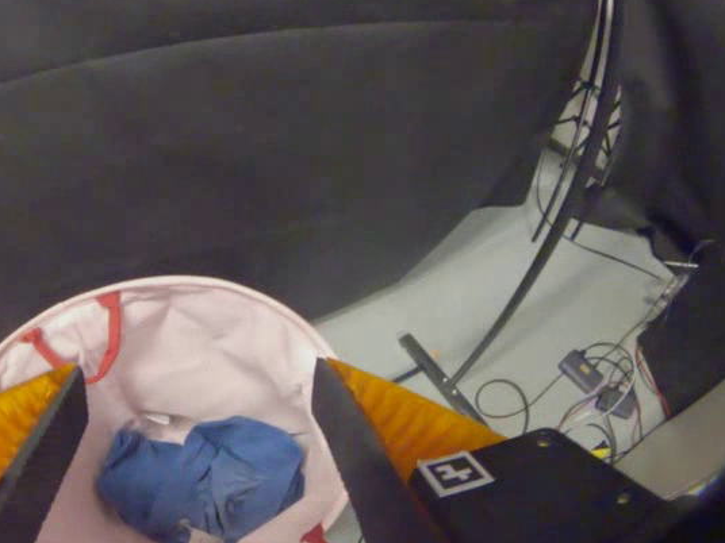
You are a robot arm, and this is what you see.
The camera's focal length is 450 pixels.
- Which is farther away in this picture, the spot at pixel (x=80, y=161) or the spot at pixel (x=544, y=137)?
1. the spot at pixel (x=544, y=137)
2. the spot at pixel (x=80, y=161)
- 1
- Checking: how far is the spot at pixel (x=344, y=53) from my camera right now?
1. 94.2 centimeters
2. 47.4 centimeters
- 2
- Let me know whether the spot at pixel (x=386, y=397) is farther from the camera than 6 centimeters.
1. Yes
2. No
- 1
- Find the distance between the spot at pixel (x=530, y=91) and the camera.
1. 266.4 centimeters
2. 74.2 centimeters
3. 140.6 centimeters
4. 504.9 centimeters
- 2
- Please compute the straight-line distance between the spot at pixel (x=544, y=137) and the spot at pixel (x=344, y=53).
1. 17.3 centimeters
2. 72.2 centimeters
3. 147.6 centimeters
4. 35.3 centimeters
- 2
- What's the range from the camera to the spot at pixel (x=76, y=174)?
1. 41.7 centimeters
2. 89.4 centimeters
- 1
